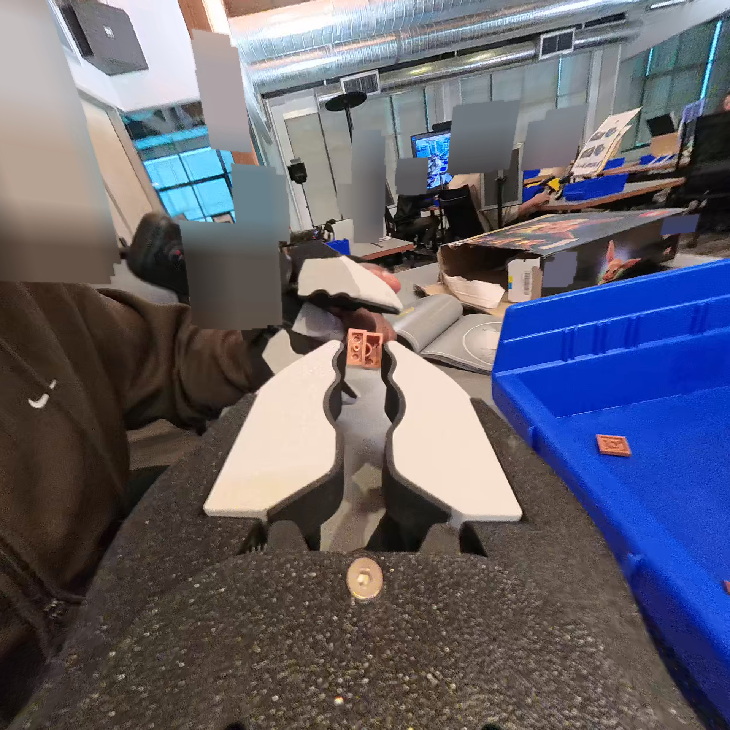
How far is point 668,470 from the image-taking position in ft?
0.63

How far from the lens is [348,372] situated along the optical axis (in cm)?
40.0

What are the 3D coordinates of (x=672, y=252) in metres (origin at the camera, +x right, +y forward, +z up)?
(0.495, 0.494, 0.182)

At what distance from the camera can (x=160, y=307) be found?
373 mm

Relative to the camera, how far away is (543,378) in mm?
236

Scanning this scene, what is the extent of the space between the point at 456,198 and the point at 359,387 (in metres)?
2.37

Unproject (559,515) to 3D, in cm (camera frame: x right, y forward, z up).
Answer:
(4.1, 6.4, -3.2)

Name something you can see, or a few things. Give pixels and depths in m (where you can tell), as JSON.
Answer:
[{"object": "flat copper plate", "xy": [613, 445], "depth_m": 0.214}, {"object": "torn cardboard box", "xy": [553, 245]}, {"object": "open grey booklet", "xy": [446, 335], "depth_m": 0.404}, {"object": "large blue bin", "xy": [592, 343], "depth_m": 0.228}, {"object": "small copper-coloured brick", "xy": [359, 349], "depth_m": 0.134}]

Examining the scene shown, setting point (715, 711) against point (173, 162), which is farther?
point (173, 162)

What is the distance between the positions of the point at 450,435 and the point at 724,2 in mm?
7809

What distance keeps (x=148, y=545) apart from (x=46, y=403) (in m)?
0.27

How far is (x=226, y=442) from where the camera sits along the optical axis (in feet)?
0.26

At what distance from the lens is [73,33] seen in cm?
268.9

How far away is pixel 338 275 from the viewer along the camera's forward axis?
0.573 feet

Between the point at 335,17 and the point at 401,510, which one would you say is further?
the point at 335,17

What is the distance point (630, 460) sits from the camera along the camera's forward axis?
20.4 cm

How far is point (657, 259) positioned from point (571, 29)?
23.844 ft

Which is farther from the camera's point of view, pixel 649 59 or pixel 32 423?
pixel 649 59
